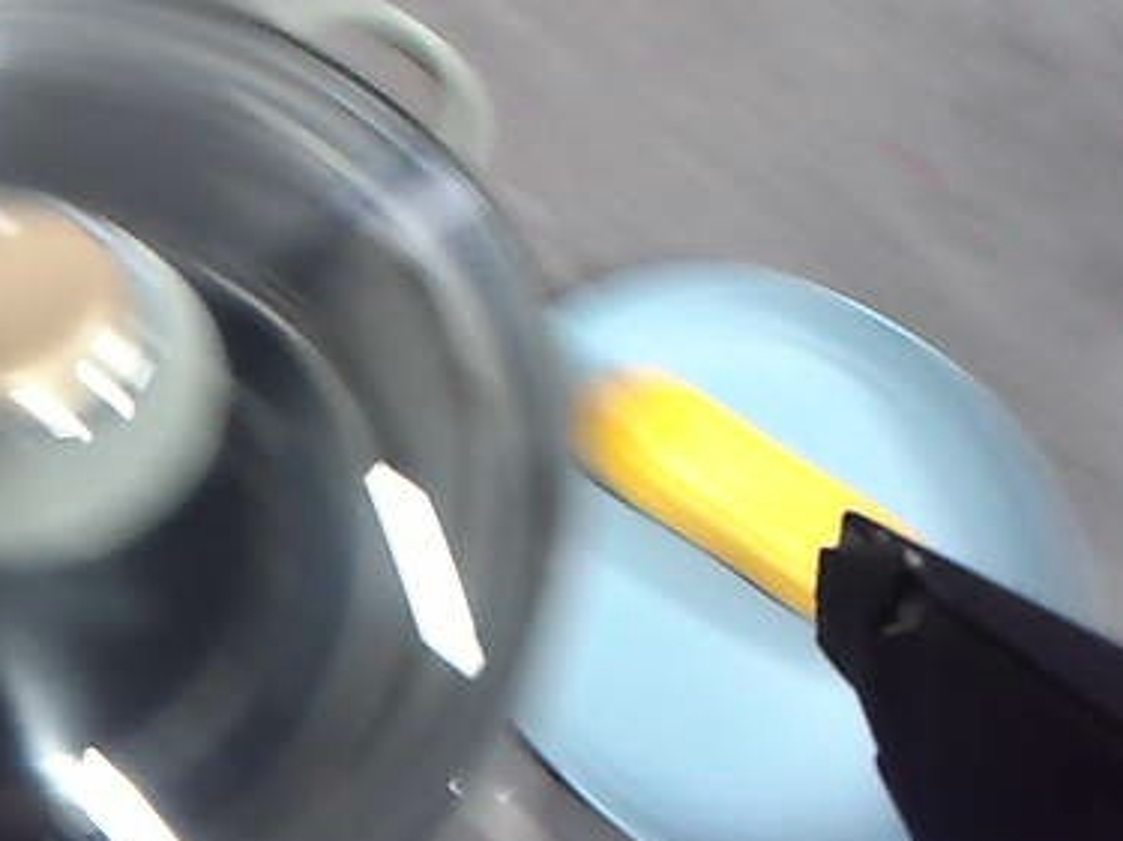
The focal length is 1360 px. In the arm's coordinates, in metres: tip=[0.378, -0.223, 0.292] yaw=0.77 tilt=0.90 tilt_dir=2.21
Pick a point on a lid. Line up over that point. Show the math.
Lid: at (288, 555)
Going straight down, the gripper lands at: (251, 833)
Gap right in the picture: about 0.012 m
Gap up in the picture: about 0.079 m
Picture right, in the arm's axes = (cos(yaw), sin(yaw)) = (cos(0.77), sin(0.77)) = (0.718, 0.696)
Picture up, in the arm's axes = (-sin(yaw), cos(yaw)) = (-0.696, 0.718)
Move = gap right * picture right + gap up * picture up = 0.012 * (0.718, 0.696) + 0.079 * (-0.696, 0.718) = (-0.046, 0.065) m
Goal = tip + move = (0.378, -0.223) + (-0.046, 0.065) = (0.332, -0.158) m
Length of the move = sqrt((-0.046)^2 + 0.065^2) = 0.080 m
Lined up already (within 0.02 m)? 0.080 >= 0.02, so no
